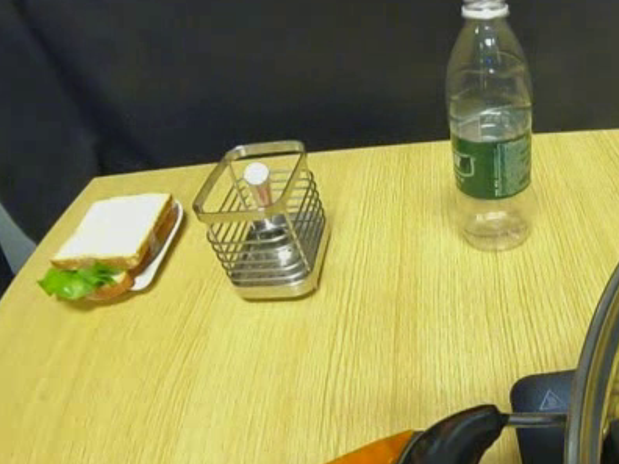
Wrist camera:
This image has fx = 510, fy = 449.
The depth of the spot at pixel <102, 21> is 53.0 centimeters.
The depth of the spot at pixel <404, 416> is 22.1 centimeters.
The depth of the spot at pixel <194, 436> is 24.5 centimeters.
The depth of the spot at pixel <236, 424> is 24.5 centimeters.
